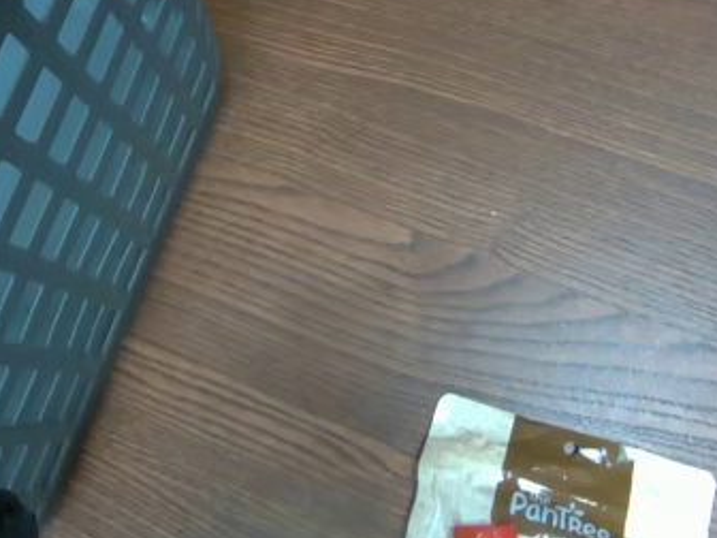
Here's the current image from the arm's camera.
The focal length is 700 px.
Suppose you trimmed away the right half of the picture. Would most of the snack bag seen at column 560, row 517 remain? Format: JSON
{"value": "no"}
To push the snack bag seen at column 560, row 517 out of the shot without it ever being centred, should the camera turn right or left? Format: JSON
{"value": "left"}
